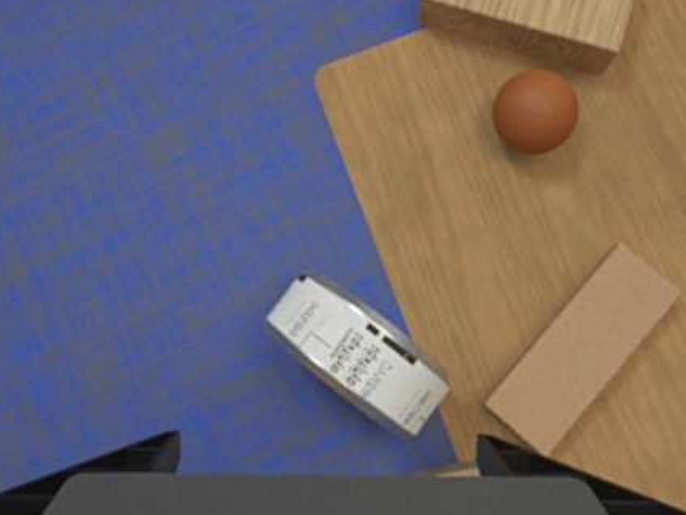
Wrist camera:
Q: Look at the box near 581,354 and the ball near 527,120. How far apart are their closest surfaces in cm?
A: 5.7
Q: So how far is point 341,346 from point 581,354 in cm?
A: 13.3
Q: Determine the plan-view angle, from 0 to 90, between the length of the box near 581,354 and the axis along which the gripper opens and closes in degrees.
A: 49
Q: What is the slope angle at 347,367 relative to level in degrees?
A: 3
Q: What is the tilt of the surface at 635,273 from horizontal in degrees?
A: 0
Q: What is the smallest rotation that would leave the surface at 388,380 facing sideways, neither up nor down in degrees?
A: 64
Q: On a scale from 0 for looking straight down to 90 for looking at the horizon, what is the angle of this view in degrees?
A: 10
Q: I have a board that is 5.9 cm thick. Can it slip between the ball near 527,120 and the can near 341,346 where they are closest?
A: yes
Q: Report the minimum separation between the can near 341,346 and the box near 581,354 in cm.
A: 2.6
